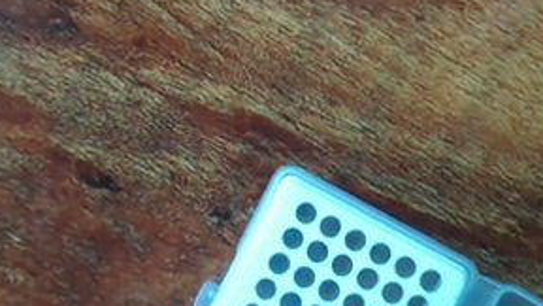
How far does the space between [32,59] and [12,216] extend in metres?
0.069

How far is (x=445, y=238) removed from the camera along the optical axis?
0.374 meters

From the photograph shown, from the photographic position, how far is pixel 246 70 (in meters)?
0.378

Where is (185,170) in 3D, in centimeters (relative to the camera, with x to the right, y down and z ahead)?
(-3.8, 0.8, 37.7)

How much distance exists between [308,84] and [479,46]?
0.258ft

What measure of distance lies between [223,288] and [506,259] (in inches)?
5.22

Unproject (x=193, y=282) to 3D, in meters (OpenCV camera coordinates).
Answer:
(-0.034, 0.057, 0.375)

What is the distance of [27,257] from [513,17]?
24.0cm

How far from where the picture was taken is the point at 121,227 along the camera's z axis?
377 mm

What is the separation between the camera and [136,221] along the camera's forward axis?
37.7 cm

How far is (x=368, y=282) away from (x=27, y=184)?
15.9 centimetres

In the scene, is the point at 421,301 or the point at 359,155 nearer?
the point at 421,301

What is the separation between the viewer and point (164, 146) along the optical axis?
1.239 ft

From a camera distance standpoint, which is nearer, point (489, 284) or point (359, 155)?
point (489, 284)

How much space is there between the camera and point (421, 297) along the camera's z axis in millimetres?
319

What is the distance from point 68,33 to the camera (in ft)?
1.246

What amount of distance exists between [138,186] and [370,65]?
11.6 centimetres

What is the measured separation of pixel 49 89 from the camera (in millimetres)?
379

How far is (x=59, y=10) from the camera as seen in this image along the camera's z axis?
38.0cm

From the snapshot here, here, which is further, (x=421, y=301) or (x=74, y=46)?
(x=74, y=46)

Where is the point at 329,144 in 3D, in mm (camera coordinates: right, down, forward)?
(26, -4, 376)
